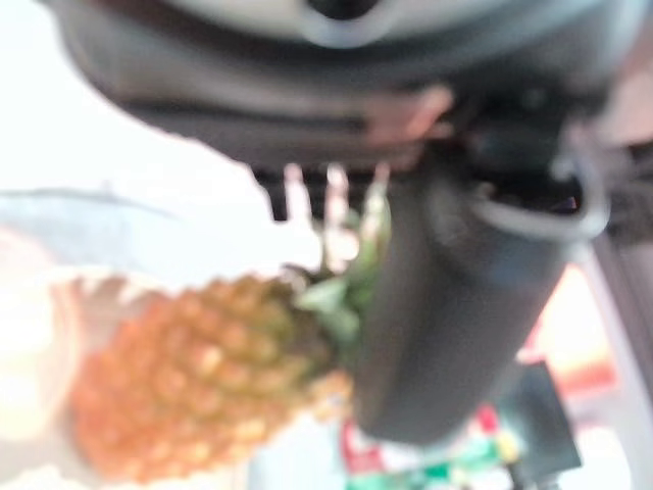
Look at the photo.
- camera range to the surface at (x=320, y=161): 6.7 cm
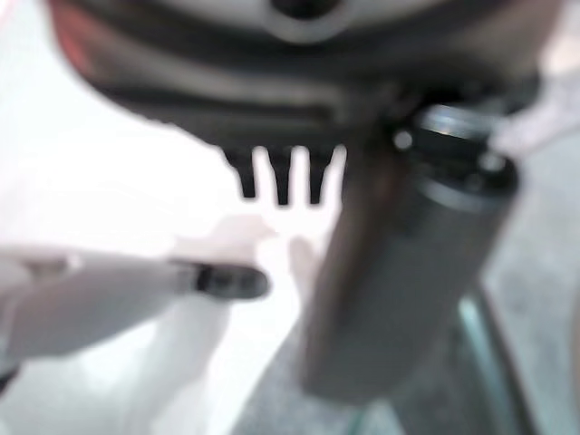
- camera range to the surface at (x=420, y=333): 6.4 cm
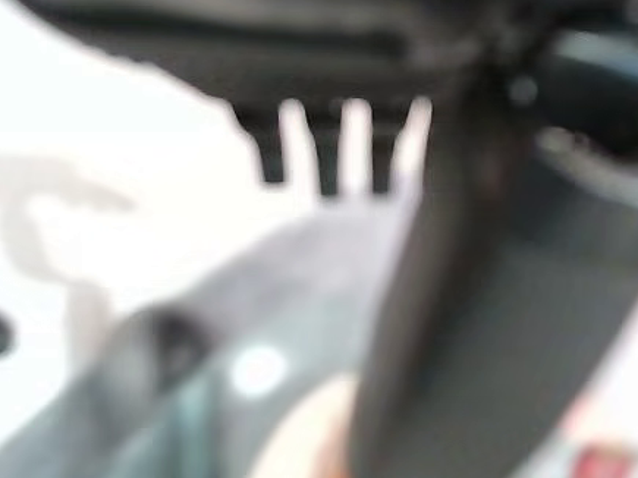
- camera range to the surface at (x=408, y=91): 6.2 cm
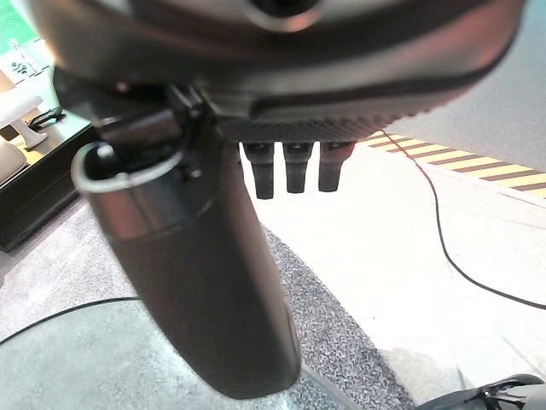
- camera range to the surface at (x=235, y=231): 6.4 cm
